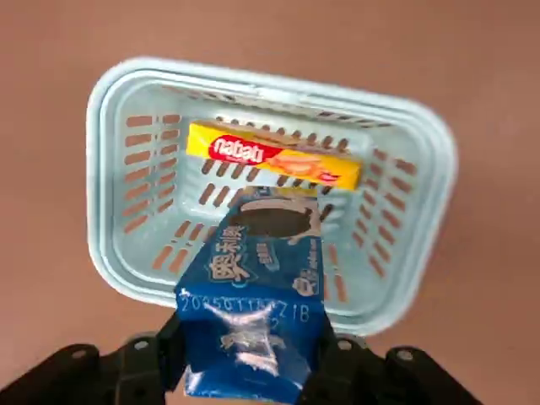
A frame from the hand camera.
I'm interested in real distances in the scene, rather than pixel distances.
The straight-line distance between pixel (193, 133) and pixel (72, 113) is 223 millimeters.
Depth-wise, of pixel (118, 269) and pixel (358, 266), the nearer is pixel (118, 269).
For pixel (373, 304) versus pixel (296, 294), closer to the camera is pixel (296, 294).
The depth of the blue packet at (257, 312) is 116 millimeters.
